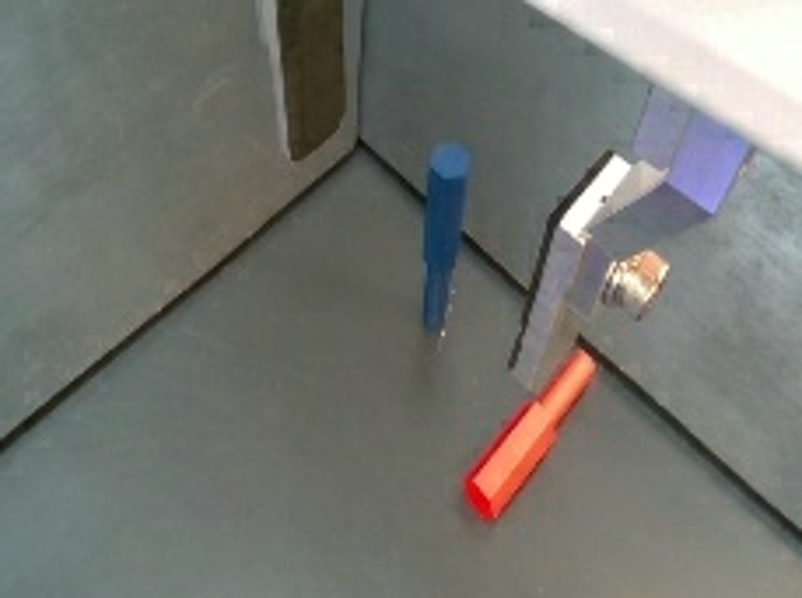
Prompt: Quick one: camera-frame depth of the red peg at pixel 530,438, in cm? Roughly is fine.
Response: 30

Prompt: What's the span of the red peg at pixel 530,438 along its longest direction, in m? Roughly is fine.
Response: 0.10

